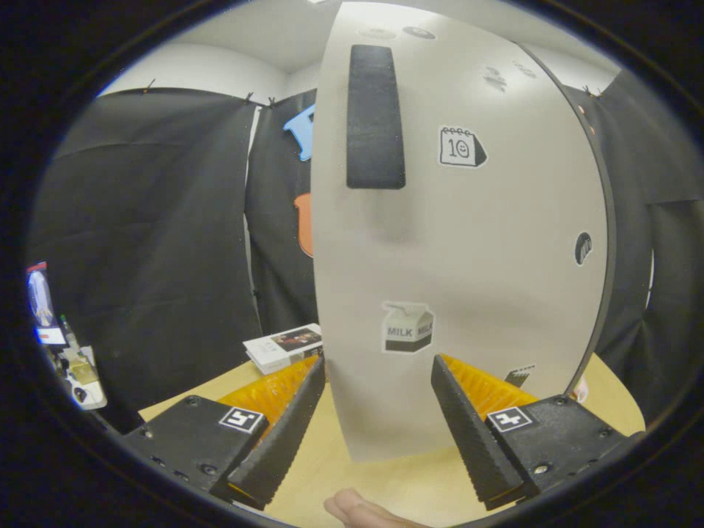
the flat box near [284, 346] depth from viewpoint ... 60.6 cm.
point [293, 167] camera depth ... 99.2 cm.
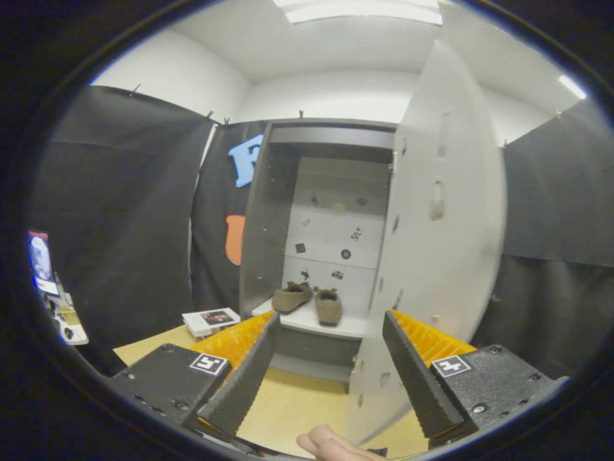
the grey shoe cabinet near [274, 211] depth from viewpoint ... 66.2 cm.
point [369, 282] camera depth ... 70.3 cm.
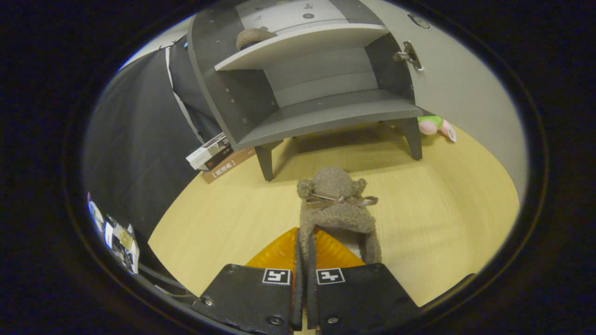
point [309, 138] depth from viewpoint ... 47.7 cm.
the grey shoe cabinet near [325, 114] camera depth ... 25.1 cm.
